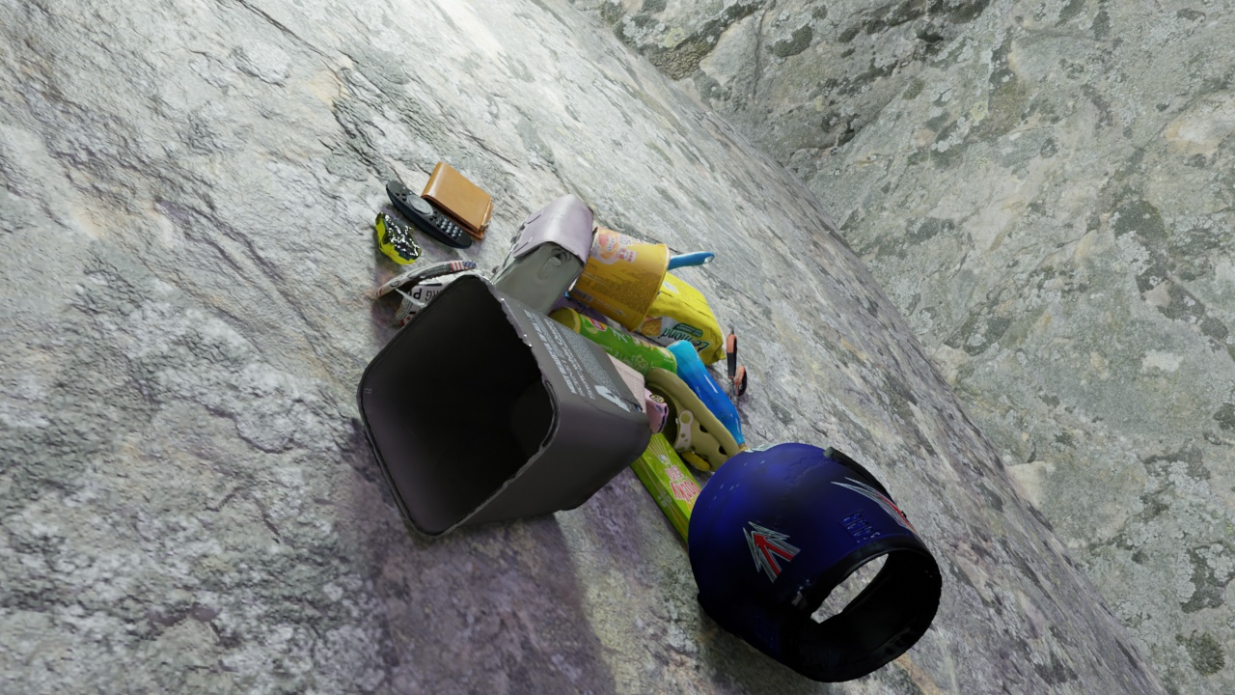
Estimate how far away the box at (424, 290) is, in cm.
105.3
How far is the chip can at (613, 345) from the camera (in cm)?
125.5
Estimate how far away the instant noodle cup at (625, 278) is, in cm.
127.6
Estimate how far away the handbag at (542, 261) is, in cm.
121.8
